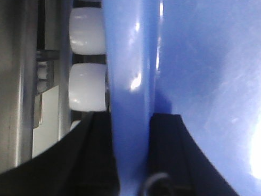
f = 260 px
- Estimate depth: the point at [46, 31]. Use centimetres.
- about 15.9 centimetres
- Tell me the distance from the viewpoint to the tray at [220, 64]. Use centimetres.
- about 12.6 centimetres
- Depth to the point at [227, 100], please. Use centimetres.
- about 13.0 centimetres
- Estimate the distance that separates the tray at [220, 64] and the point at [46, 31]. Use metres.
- about 0.104 metres
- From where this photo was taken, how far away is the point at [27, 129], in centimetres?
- about 15.6 centimetres
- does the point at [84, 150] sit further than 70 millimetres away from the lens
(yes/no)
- yes
